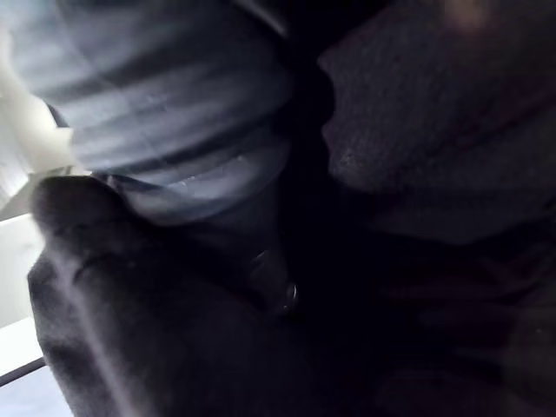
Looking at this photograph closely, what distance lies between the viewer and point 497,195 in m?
0.067

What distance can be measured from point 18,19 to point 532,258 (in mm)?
133

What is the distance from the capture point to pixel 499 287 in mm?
74

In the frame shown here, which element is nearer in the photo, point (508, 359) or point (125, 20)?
point (125, 20)

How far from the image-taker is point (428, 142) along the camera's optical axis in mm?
65

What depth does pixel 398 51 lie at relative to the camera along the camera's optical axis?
0.058 meters

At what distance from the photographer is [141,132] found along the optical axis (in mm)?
46

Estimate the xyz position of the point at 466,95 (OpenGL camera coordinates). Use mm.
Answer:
(45, 28, -60)

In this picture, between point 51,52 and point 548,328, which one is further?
point 548,328

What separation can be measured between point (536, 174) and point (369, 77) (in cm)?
4.7

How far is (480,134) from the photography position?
2.48 inches

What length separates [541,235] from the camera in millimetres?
68

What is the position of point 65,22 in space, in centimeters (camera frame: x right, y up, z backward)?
(-3.2, 3.1, -4.0)

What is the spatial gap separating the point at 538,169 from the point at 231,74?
0.074 metres

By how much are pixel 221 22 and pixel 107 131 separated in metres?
0.027

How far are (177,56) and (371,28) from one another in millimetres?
43

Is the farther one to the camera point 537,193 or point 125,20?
point 537,193

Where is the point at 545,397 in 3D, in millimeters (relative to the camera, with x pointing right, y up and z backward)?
(71, -46, -65)

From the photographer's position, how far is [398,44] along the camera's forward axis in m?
0.057

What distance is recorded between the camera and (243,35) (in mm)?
44

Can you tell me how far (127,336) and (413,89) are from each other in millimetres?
78
